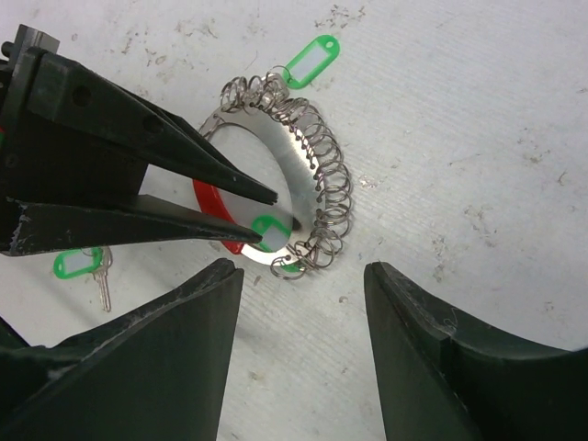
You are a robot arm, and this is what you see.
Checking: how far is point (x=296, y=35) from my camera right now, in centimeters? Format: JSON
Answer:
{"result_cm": 30.3}
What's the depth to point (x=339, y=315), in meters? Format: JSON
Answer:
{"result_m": 0.265}
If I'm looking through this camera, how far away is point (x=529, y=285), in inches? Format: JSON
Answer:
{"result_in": 9.2}
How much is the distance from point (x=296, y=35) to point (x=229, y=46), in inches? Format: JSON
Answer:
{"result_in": 2.2}
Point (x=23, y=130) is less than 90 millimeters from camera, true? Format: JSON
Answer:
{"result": false}
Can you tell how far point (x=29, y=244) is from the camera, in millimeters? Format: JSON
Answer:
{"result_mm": 151}
